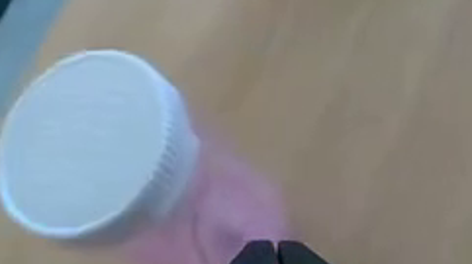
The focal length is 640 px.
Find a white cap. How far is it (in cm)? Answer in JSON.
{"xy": [96, 153], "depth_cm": 8.6}
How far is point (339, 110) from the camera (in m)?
0.138
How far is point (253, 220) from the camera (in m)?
0.136
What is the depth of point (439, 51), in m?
0.134
